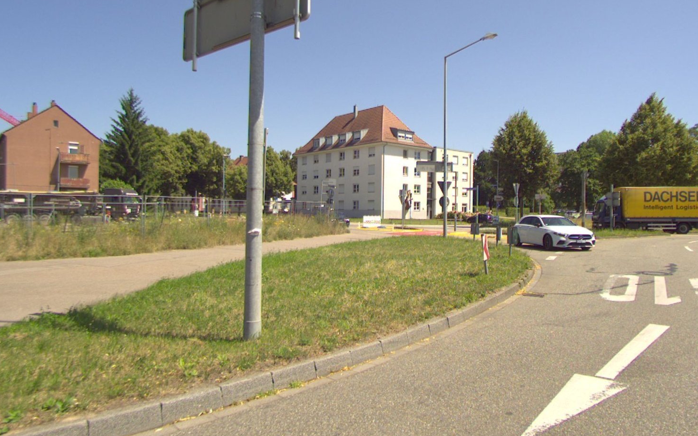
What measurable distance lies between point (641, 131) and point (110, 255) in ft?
147

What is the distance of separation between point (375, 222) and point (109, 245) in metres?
30.4

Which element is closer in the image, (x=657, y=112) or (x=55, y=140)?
(x=657, y=112)

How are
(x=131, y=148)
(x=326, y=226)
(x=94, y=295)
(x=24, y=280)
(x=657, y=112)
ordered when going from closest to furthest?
(x=94, y=295)
(x=24, y=280)
(x=326, y=226)
(x=657, y=112)
(x=131, y=148)

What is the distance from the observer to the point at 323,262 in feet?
43.8

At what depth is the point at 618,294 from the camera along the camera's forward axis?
8662 millimetres

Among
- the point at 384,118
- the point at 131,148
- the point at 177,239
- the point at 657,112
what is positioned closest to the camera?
the point at 177,239

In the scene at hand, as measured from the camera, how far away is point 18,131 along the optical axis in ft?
170

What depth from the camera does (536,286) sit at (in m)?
9.58

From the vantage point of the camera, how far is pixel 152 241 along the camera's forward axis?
53.7ft

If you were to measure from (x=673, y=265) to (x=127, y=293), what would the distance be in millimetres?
13297

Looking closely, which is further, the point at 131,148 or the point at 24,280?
the point at 131,148

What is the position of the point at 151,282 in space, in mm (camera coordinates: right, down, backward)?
(-3894, 1224, -9237)

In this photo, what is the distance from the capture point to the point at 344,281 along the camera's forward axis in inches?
400

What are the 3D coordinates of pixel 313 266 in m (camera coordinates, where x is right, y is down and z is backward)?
(-0.93, 1.22, -12.58)

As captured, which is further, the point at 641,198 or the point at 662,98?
the point at 662,98

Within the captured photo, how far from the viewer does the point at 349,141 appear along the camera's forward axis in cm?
7909

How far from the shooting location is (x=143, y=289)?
8.41 metres

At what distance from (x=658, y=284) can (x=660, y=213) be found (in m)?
32.9

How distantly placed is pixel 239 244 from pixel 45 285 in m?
10.2

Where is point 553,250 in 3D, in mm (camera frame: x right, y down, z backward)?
(7830, 1192, -18292)

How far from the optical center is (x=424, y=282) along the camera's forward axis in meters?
8.85

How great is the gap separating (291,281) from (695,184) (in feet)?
127
